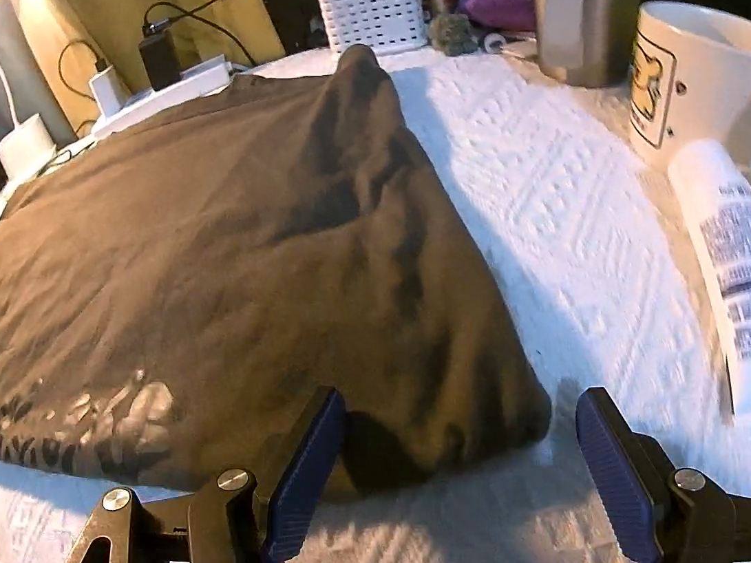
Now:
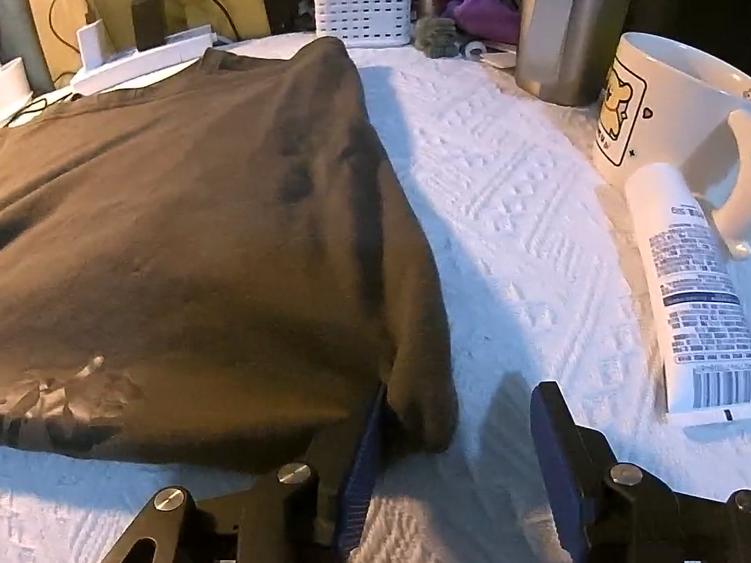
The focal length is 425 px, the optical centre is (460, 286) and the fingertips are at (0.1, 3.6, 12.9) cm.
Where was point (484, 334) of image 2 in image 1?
[535, 348]
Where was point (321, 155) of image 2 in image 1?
[363, 166]
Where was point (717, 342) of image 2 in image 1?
out of view
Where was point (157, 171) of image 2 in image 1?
[199, 193]
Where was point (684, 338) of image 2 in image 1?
[746, 331]
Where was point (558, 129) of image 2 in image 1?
[591, 114]
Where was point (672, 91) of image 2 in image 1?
[702, 61]
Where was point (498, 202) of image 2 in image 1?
[538, 202]
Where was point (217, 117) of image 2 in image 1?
[255, 136]
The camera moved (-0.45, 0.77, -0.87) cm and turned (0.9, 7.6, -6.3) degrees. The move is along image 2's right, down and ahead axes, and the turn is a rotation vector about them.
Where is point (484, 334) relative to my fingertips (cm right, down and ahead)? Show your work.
Match in image 1: (535, 348)
Lens distortion: small
Without the rotation = (535, 348) rotated by (-0.9, -7.6, 6.3) degrees = (471, 359)
Shift in y = 359 - 334 = 25 px
Pixels from centre = 359 - 286 = 73 px
Depth = (focal length · move down - pixels from centre · move ahead) / shift = (425 · 0.77 - 73 · (-0.87)) / 25 = (327.25 - (-63.51)) / 25 = 390.76 / 25 = 15.6 cm
Right of the camera = (x - centre x) · depth / focal length = (484 - 460) · 15.6 / 425 = 0.9 cm
Down from the camera = (y - centre y) · depth / focal length = (334 - 286) · 15.6 / 425 = 1.8 cm
Offset = (right, down, depth) - fingertips = (0.9, 1.8, 15.6) - (0.1, 3.6, 12.9) = (0.8, -1.8, 2.7) cm
Between the fingers? no
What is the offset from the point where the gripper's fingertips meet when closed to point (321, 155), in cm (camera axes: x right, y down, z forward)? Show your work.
Match in image 1: (363, 166)
Lens distortion: too large to triangulate
Depth by eye ≈ 20.1 cm
Right of the camera ≈ -7.1 cm
Down from the camera ≈ -6.7 cm
Offset = (right, down, depth) - fingertips = (-7.1, -6.7, 20.1) - (0.1, 3.6, 12.9) = (-7.2, -10.3, 7.2) cm
Between the fingers? no
